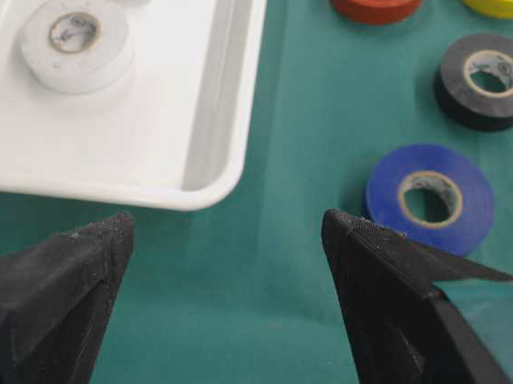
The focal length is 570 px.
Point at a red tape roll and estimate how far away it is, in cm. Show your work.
Pixel: (365, 7)
Endpoints: (335, 8), (417, 8)
Size in the image = 417 - 335 = 82 px
Actual size: about 5.7 cm
Depth = focal length * actual size / size in the image = 570 * 5.7 / 82 = 39.6 cm
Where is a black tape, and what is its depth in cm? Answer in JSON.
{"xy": [483, 111], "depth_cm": 35.7}
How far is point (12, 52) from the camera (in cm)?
41.8
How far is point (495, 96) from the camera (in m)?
0.361
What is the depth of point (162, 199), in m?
0.318
